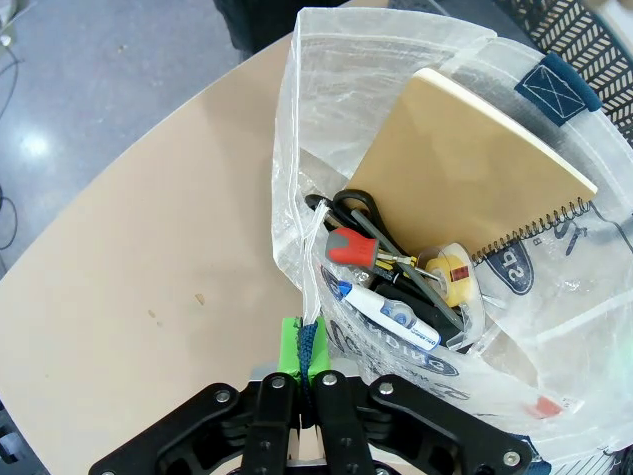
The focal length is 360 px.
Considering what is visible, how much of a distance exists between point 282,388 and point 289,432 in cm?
2.0

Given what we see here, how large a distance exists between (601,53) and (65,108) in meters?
1.907

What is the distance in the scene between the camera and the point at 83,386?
34.8 cm

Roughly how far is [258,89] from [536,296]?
1.214ft

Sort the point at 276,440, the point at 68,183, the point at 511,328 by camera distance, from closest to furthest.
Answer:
the point at 276,440
the point at 511,328
the point at 68,183

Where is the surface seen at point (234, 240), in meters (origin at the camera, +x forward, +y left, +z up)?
(0.366, 0.085, -0.003)

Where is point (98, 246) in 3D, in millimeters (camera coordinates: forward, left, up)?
(364, 250, -8)

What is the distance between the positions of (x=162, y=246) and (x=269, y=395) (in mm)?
305

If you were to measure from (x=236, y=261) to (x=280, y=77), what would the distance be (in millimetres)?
211

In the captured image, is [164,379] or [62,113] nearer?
[164,379]

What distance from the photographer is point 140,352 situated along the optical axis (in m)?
0.354

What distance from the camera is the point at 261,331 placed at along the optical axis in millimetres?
358

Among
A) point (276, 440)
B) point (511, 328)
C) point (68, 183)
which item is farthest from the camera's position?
point (68, 183)

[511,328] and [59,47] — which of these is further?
[59,47]

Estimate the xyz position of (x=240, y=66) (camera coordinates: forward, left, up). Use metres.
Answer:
(0.383, 0.089, 0.199)

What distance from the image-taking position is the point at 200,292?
36.1cm

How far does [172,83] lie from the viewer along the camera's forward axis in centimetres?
137.2

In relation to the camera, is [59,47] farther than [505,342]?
Yes

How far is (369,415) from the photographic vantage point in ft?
0.328

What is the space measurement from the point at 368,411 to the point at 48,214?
1753 mm

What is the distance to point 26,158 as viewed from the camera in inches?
53.00

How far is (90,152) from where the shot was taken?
134.8 cm

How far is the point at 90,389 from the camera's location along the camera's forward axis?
1.142 ft
